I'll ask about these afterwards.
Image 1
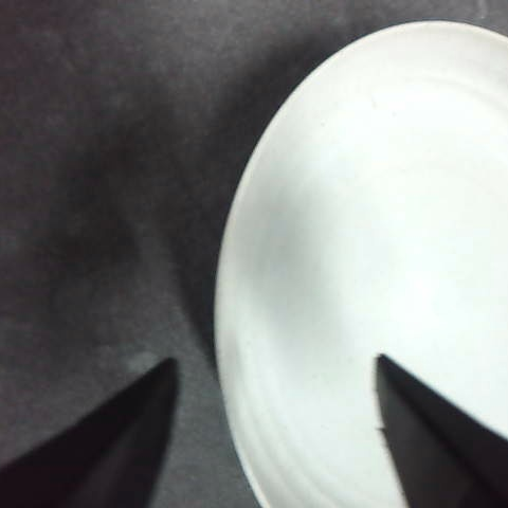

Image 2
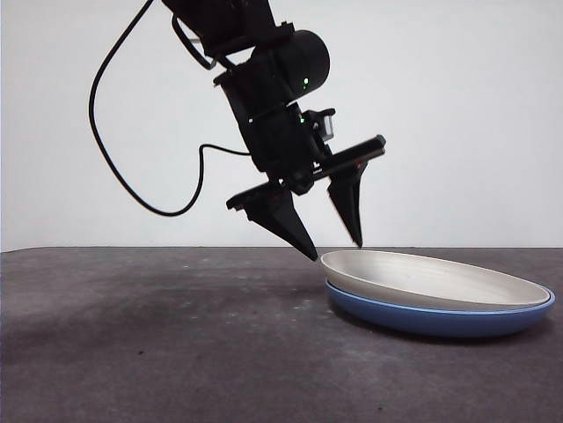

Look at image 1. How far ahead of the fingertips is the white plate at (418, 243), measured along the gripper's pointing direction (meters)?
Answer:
Around 0.082 m to go.
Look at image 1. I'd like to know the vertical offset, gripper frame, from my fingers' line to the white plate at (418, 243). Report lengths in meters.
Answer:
Offset is 0.006 m up.
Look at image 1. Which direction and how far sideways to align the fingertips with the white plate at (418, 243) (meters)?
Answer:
0.057 m to the right to line up with the white plate at (418, 243).
